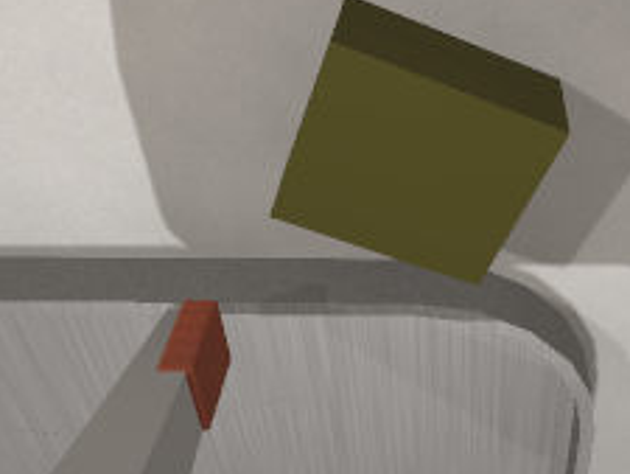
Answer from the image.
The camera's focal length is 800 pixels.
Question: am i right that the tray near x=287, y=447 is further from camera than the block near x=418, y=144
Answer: yes

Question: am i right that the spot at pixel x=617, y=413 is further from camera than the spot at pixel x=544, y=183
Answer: yes

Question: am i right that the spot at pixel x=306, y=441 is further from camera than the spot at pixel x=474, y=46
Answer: yes

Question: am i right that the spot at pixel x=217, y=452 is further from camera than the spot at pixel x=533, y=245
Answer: yes

